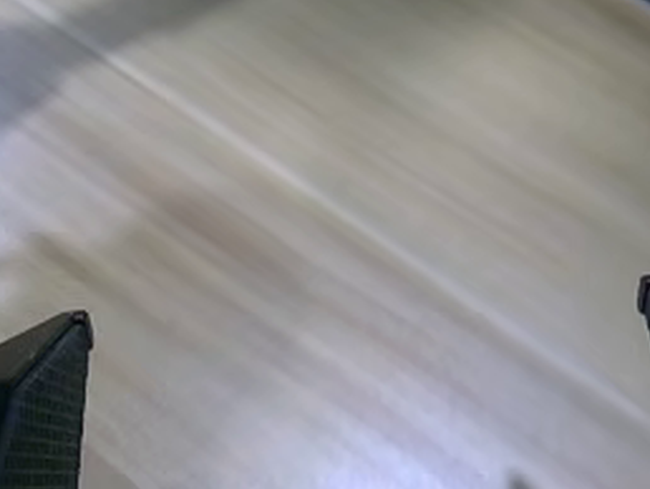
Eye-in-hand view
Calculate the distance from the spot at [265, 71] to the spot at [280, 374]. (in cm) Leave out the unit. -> 8.2
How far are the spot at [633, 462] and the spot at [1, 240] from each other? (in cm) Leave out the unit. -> 16.0
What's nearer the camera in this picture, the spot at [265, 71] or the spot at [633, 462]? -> spot at [633, 462]
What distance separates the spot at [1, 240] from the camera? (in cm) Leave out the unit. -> 24.5
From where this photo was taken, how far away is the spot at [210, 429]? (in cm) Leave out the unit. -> 22.8
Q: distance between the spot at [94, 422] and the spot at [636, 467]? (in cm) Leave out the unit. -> 12.5
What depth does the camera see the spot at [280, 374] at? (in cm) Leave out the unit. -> 23.3
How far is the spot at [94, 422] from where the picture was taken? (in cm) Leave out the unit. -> 23.0
